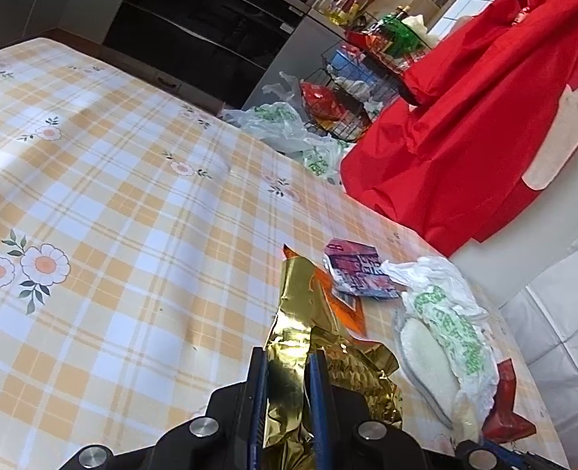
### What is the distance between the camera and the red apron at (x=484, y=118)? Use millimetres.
It's roughly 590 mm from the lens.

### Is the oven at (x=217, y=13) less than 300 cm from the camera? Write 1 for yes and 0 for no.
1

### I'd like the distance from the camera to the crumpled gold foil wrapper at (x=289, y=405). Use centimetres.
About 10.9 cm.

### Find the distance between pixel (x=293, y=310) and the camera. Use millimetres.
Around 136 mm.

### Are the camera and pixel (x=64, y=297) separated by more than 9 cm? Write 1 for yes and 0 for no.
1

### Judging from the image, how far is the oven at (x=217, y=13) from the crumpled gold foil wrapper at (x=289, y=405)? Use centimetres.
The distance is about 195.5 cm.

